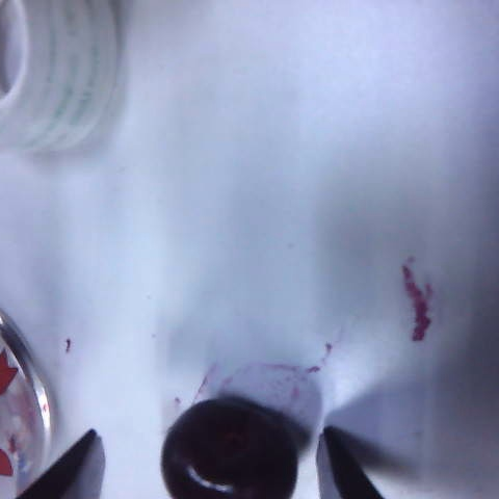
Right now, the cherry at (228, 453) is 0.005 m from the gripper tips.
